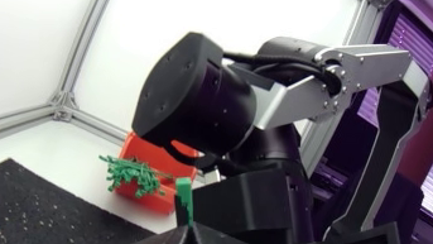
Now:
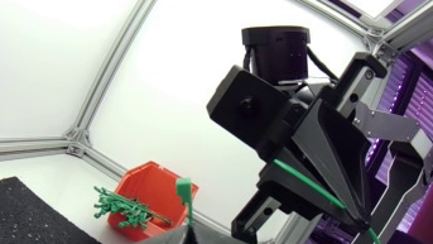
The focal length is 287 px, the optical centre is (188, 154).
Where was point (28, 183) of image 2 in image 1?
[24, 163]
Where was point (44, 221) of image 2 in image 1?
[52, 202]
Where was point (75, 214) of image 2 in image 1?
[81, 187]
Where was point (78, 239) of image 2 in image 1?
[91, 215]
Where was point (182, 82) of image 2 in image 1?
[169, 33]
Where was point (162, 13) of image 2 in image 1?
out of view
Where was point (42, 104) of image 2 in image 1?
[23, 73]
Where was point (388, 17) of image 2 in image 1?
out of view
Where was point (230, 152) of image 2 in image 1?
hidden
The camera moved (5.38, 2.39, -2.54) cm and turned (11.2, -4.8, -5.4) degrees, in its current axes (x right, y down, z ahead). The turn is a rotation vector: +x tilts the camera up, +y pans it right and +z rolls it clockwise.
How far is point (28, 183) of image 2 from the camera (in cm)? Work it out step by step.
In image 1: (24, 163)
Lens distortion: too large to triangulate
Depth by eye ≈ 53.7 cm
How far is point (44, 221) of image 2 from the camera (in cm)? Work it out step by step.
In image 1: (52, 202)
Lens distortion: too large to triangulate
Depth by eye ≈ 43.6 cm
